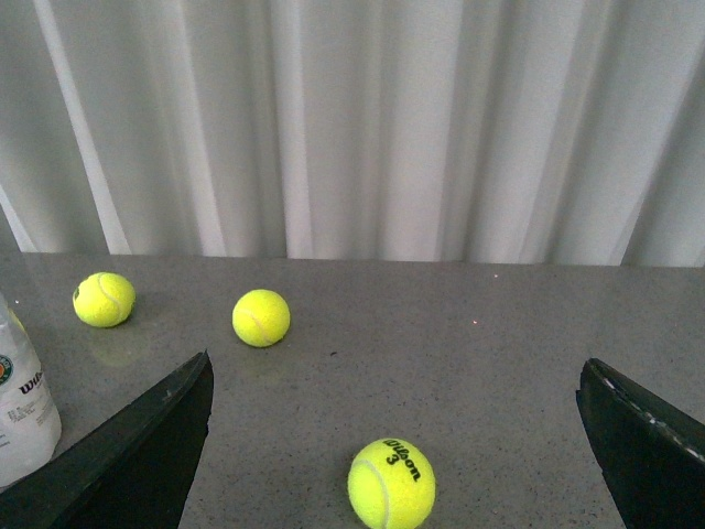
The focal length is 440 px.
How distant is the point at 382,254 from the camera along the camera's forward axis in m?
0.736

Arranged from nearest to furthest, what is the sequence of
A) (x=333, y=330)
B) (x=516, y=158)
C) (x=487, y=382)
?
(x=487, y=382), (x=333, y=330), (x=516, y=158)

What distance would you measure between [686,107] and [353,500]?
2.183 feet

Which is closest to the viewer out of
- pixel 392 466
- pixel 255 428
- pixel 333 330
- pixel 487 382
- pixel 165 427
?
pixel 165 427

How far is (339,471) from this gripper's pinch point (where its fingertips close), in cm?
32.4

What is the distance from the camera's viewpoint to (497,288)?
648 mm

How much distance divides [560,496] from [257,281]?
0.459m

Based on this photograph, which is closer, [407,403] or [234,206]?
[407,403]

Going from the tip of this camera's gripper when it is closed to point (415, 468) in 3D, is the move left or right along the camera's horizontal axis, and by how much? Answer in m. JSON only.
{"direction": "right", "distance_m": 0.038}

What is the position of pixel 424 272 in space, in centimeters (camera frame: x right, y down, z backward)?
(11.1, 0.5, -68.1)

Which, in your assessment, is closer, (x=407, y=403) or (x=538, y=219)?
(x=407, y=403)

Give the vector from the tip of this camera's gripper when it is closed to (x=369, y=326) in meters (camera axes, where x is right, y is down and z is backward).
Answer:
(0.013, 0.050, -0.462)

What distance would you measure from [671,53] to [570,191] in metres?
0.209

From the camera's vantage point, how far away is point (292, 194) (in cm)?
66.2

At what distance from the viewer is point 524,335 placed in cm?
55.5

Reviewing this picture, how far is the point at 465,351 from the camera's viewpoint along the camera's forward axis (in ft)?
1.726

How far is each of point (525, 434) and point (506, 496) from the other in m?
0.073

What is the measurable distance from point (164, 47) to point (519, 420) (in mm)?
609

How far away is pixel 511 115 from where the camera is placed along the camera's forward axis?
2.002 ft

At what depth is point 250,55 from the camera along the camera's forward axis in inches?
22.72

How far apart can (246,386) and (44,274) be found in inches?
16.00

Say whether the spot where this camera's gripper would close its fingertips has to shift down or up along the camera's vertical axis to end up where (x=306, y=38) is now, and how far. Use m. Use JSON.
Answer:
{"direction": "up", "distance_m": 0.309}

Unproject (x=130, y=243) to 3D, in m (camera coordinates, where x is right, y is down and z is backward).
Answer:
(-0.358, -0.043, -0.701)

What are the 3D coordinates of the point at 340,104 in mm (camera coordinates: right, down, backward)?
(-17, -226, -598)

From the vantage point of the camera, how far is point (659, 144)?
612mm

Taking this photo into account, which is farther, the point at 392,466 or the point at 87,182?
the point at 87,182

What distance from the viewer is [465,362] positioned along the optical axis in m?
0.509
